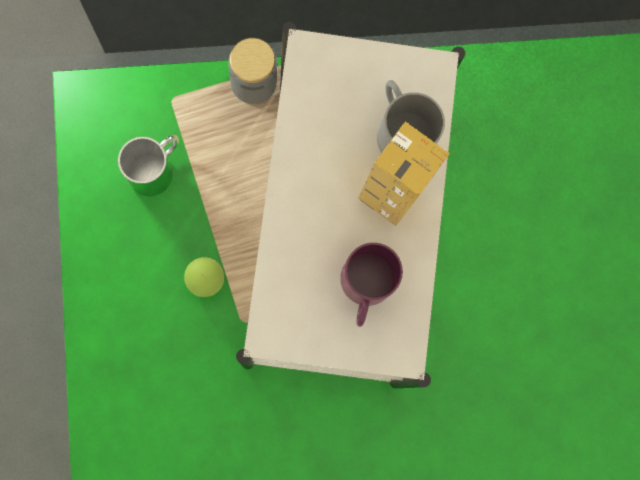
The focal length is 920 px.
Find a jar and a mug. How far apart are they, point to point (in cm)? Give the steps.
Jar: at (253, 70), depth ≈ 160.8 cm
Mug: at (370, 276), depth ≈ 137.7 cm
Gap in the image plane ≈ 39.9 cm
Depth gap = 160.8 − 137.7 = 23.1 cm
Straight-line distance = √(gap in the image plane² + depth gap²) = √(39.9² + 23.1²) = 46.1 cm
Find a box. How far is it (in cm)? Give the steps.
Position in the image: (401, 173)
Edge pixels: (378, 157), (422, 189)
Span in the image = √((422 − 378)² + (189 − 157)²) = 54 px
Real span ≈ 7.1 cm
Depth = focal length × real span / span in the image = 920 × 7.1 / 54 = 121.0 cm
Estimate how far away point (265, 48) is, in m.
1.615
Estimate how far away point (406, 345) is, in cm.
136.7
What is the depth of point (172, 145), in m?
1.672
